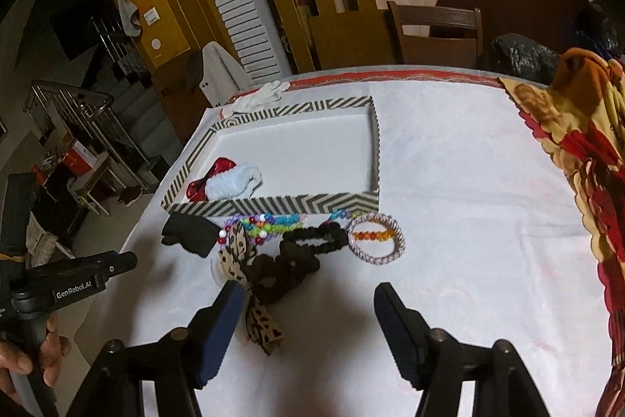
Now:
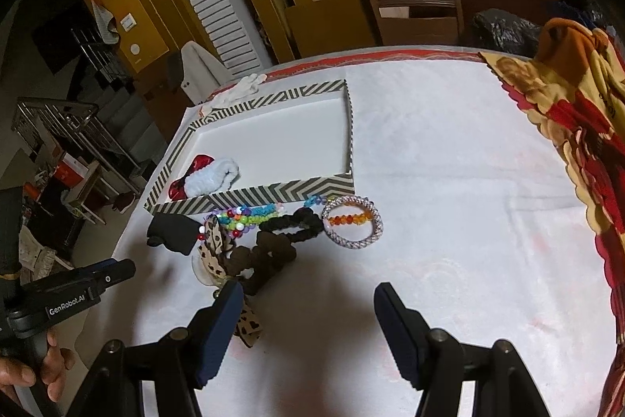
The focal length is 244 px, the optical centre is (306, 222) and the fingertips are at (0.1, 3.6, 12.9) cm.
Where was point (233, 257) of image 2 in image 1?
[255, 264]
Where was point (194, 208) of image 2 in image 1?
[214, 211]
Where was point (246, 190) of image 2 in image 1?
[272, 199]
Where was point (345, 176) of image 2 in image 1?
[371, 193]
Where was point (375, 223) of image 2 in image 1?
[397, 241]
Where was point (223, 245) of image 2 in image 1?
[246, 251]
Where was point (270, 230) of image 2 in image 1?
[294, 241]
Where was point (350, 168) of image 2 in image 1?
[378, 186]
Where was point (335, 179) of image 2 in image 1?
[362, 195]
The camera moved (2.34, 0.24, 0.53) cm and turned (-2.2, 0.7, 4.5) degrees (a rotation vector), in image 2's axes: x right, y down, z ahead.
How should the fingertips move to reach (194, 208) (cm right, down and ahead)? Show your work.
Match in image 1: (214, 211)
Lens distortion: too large to triangulate
Depth by eye ~ 31.4 cm
Right of the camera ~ -15.5 cm
Down from the camera ~ -2.0 cm
Offset = (right, down, depth) - fingertips = (-15.5, -2.0, 31.4) - (0.1, 3.6, 12.9) = (-15.6, -5.6, 18.5) cm
Between the fingers? no
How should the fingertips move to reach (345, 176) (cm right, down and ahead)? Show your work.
Match in image 1: (371, 193)
Lens distortion: too large to triangulate
Depth by eye ~ 23.8 cm
Right of the camera = (x - centre x) * depth / focal length = (345 - 306) * 23.8 / 244 = 3.8 cm
Down from the camera = (y - centre y) * depth / focal length = (176 - 222) * 23.8 / 244 = -4.5 cm
Offset = (right, down, depth) - fingertips = (3.8, -4.5, 23.8) - (0.1, 3.6, 12.9) = (3.7, -8.1, 10.9) cm
Between the fingers? no
